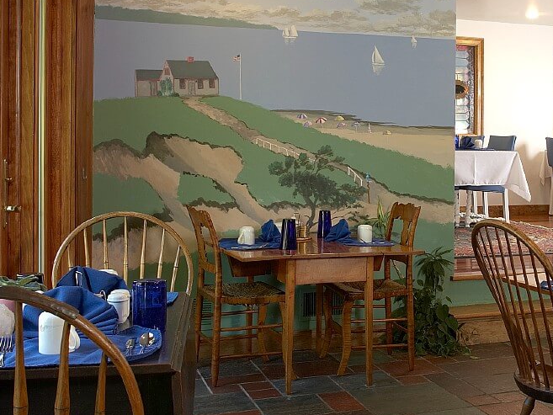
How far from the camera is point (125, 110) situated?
514 cm

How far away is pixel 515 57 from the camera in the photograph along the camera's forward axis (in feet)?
34.7

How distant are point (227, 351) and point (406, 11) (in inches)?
88.5

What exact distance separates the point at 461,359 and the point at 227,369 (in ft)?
4.17

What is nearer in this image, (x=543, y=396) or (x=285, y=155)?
(x=543, y=396)

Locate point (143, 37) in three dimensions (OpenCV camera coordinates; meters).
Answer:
(-0.71, -0.92, 5.13)

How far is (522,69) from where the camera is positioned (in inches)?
419

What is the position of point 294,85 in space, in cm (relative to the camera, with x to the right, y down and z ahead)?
(11, -70, 527)

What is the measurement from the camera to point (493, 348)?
5184 mm

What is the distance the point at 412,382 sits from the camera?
445cm

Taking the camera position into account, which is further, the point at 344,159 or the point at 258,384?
the point at 344,159

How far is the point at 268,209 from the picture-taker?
208 inches

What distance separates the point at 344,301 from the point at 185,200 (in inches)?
45.6

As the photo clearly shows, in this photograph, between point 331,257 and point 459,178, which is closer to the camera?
point 331,257

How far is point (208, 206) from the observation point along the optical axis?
5.24 metres

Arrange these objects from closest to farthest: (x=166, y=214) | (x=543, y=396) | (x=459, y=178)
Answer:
(x=543, y=396) → (x=166, y=214) → (x=459, y=178)

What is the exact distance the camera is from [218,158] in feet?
17.1

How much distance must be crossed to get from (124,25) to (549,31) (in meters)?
6.97

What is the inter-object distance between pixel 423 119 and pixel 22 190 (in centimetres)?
263

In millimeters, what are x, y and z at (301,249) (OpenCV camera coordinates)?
(129, 211, 4562)

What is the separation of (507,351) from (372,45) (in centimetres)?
196

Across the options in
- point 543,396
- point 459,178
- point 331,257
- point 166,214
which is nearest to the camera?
point 543,396

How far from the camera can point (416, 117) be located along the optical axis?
5.44 metres
